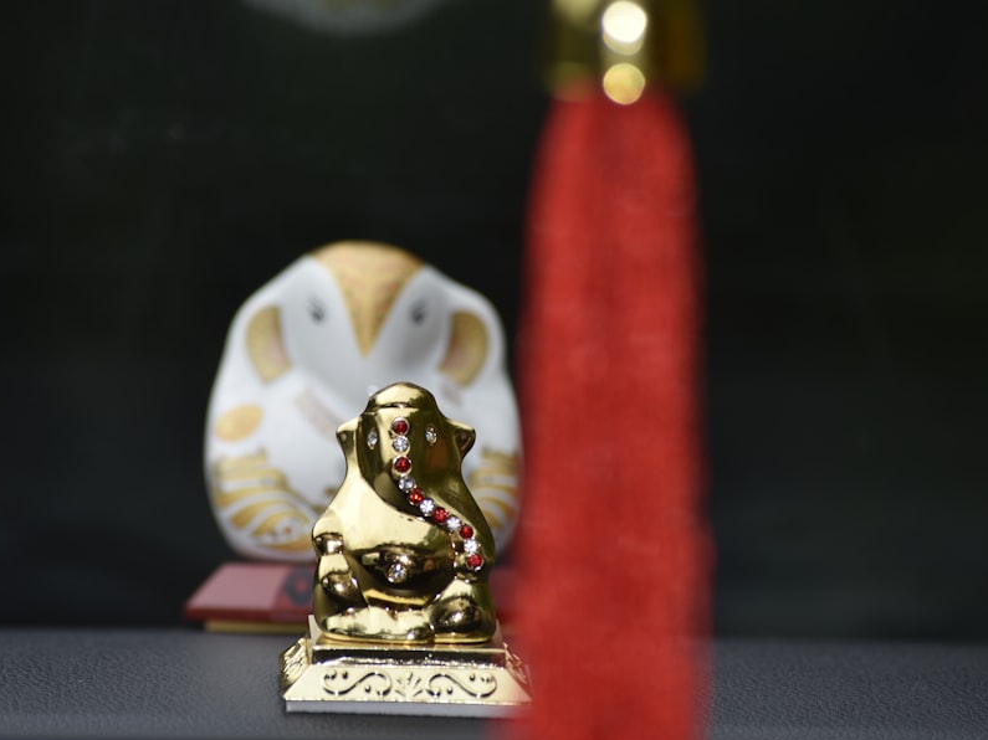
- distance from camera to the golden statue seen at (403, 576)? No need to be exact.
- approx. 0.44 metres
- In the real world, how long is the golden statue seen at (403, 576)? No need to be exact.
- approx. 0.06 metres
